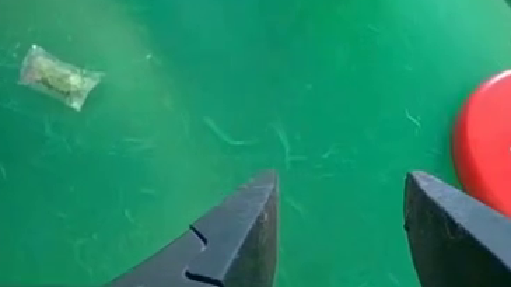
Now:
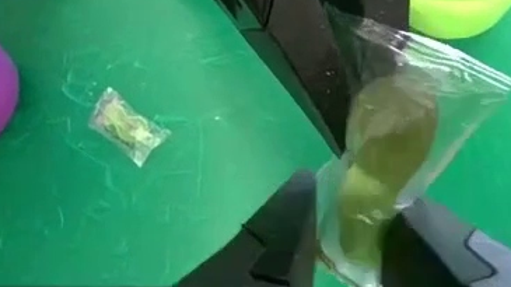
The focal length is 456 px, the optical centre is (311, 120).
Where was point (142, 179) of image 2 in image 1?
[82, 122]
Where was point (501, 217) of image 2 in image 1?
[417, 94]
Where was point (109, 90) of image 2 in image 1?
[35, 47]
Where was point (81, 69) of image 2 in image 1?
[1, 35]
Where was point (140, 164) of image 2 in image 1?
[79, 108]
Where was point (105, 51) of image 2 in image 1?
[24, 16]
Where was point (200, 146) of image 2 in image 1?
[136, 83]
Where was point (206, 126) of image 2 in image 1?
[139, 65]
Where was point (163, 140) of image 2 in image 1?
[98, 82]
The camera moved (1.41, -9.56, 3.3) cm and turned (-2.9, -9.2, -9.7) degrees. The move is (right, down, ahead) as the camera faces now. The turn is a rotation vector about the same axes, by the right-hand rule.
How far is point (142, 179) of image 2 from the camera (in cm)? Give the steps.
In image 1: (82, 122)
Lens distortion: small
With the camera's turn undone = (82, 122) rotated by (2.9, 9.2, 9.7) degrees = (171, 69)
Shift in y = 69 - 179 = -110 px
Pixels from centre = 69 - 120 = -51 px
Depth = (focal length × move down - pixels from centre × move ahead) / shift = (456 × (-9.56) - (-51) × 3.3) / (-110) = (-4359.36 - (-168.3)) / (-110) = -4191.06 / (-110) = 38.1 cm
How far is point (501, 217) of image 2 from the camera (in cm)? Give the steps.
In image 1: (417, 94)
Lens distortion: small
With the camera's turn undone = (417, 94) rotated by (2.9, 9.2, 9.7) degrees = (503, 95)
Shift in y = 95 - 217 = -122 px
Pixels from centre = 95 - 120 = -25 px
Depth = (focal length × move down - pixels from centre × move ahead) / shift = (456 × (-9.56) - (-25) × 3.3) / (-122) = (-4359.36 - (-82.5)) / (-122) = -4276.86 / (-122) = 35.1 cm
